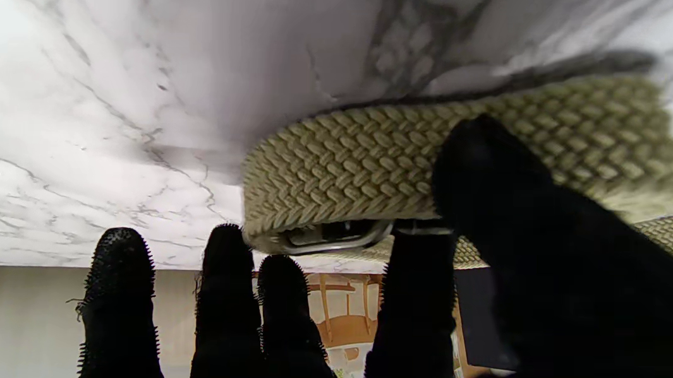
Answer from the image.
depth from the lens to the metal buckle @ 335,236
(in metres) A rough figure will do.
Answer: Estimated at 0.12 m.
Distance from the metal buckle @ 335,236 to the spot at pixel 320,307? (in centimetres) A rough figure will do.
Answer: Roughly 61 cm in a straight line.
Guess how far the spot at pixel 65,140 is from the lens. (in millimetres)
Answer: It's about 111 mm away.
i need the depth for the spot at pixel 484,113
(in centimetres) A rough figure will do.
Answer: 10 cm or so.
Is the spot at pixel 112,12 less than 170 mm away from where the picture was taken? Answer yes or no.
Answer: yes
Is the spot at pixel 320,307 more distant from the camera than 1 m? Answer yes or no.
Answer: no
